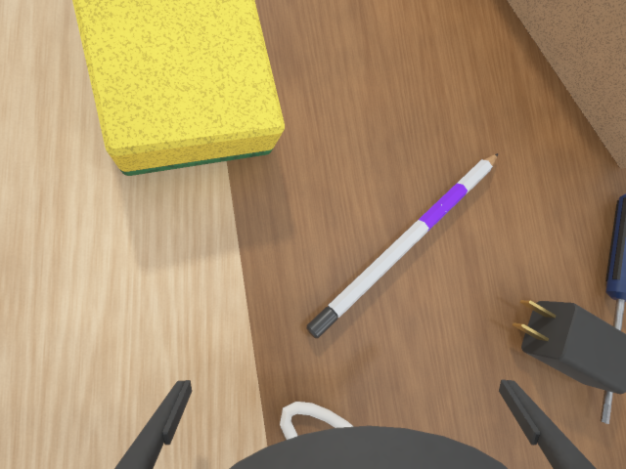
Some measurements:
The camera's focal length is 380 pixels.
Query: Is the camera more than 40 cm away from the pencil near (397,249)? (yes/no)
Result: No.
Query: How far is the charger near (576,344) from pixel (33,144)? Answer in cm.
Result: Around 25.6 cm.
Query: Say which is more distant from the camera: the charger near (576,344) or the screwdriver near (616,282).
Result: The screwdriver.
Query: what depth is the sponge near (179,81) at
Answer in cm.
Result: Around 14.0 cm.
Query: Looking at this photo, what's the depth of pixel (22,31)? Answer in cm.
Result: Around 15.5 cm.
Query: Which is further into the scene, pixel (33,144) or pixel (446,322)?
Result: Pixel (446,322).
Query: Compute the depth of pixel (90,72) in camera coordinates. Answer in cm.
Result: Around 13.3 cm.
